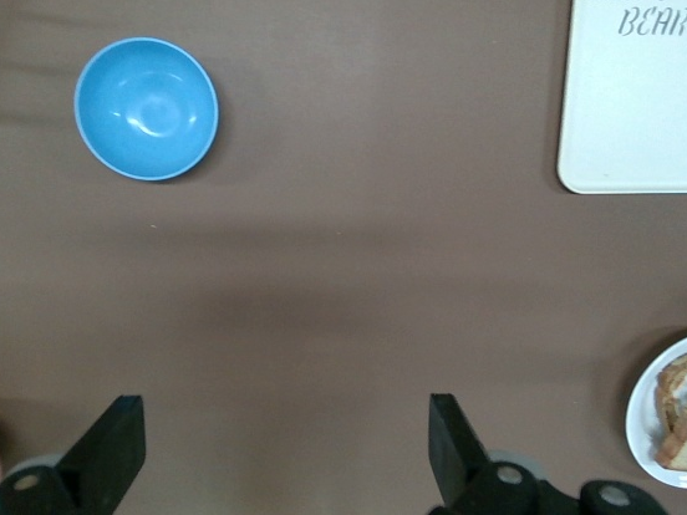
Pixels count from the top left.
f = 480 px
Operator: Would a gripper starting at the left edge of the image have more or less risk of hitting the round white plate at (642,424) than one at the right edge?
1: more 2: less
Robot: 2: less
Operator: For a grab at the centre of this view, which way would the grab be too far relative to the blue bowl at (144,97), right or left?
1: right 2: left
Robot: 1: right
